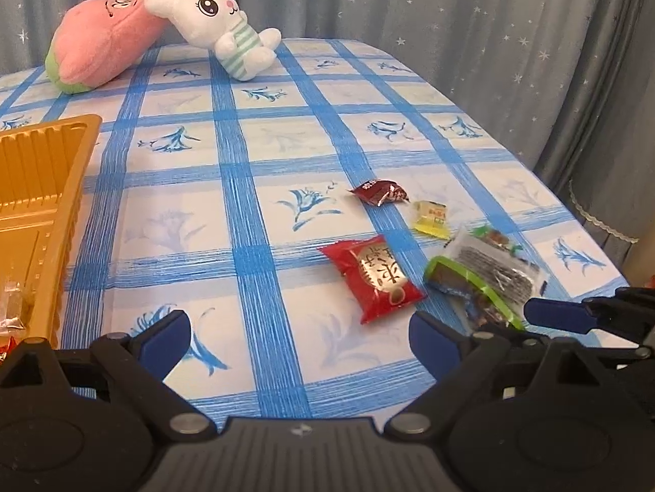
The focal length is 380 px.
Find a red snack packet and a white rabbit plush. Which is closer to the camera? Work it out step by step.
Red snack packet: pixel (376, 281), depth ~ 23.0 cm
White rabbit plush: pixel (208, 17), depth ~ 41.7 cm
Depths: 23.0 < 41.7
Closer to the camera: red snack packet
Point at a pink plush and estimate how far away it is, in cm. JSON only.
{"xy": [104, 34], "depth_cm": 40.2}
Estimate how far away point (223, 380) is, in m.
0.199
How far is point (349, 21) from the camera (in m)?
0.756
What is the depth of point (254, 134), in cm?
39.2
